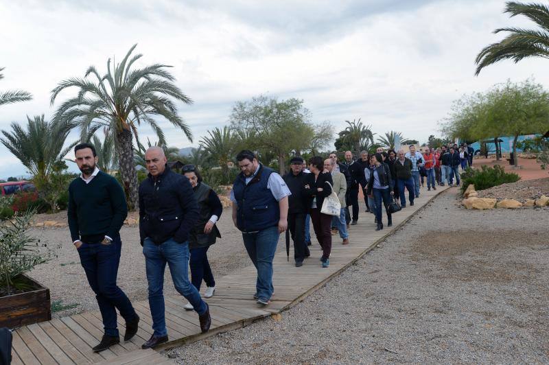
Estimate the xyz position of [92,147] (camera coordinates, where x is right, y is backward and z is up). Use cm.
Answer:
(-159, -409, 30)

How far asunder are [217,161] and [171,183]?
1193 inches

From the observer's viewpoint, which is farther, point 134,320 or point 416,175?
point 416,175

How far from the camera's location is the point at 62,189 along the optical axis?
2034 cm

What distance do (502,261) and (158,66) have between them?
13931mm

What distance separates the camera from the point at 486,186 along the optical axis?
52.7 feet

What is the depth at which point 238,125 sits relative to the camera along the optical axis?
138 ft

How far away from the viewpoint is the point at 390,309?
5.02 m

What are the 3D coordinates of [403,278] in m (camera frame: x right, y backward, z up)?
(1.75, -6.35, -1.29)

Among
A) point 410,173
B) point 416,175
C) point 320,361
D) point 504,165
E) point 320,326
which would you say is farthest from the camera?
point 504,165

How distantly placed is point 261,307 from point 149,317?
3.90ft

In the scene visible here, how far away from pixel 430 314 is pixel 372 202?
5703mm

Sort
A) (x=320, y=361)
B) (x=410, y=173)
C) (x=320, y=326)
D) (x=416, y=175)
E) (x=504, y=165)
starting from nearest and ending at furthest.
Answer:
(x=320, y=361) < (x=320, y=326) < (x=410, y=173) < (x=416, y=175) < (x=504, y=165)

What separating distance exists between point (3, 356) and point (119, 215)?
2133 millimetres

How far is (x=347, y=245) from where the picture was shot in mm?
8430

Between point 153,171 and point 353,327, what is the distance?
2.38 m

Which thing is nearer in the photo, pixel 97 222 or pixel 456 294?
pixel 97 222

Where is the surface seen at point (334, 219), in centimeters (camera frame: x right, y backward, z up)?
(122, -956, -76)

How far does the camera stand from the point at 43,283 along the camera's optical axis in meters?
7.83

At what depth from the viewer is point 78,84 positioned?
16.4 metres

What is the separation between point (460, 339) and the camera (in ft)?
13.2

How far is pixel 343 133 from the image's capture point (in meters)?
51.4

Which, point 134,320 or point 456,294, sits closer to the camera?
point 134,320
